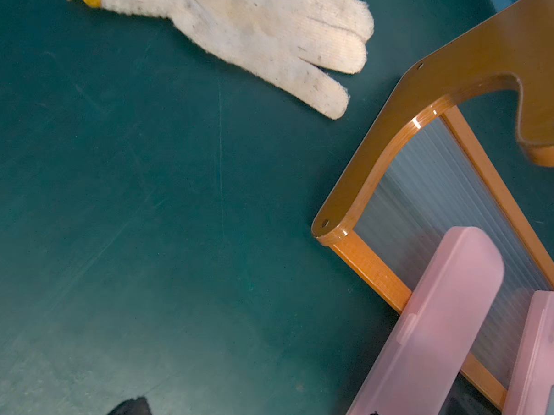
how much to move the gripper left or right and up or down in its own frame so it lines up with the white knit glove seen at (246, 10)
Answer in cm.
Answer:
3.5 to the left, 11.7 up
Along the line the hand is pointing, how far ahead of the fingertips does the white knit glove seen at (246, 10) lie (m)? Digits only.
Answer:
0.181
